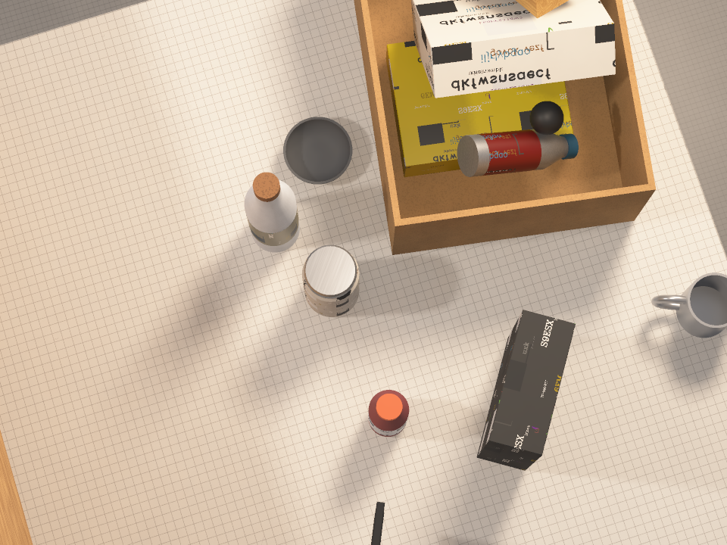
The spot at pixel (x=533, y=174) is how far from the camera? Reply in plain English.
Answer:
Seen from the camera, the spot at pixel (x=533, y=174) lies at a depth of 2.29 m.
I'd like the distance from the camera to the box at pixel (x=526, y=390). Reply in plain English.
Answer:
The camera depth at the box at pixel (x=526, y=390) is 2.03 m.
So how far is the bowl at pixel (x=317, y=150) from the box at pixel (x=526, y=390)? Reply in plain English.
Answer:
The bowl at pixel (x=317, y=150) and the box at pixel (x=526, y=390) sit about 0.45 m from each other.
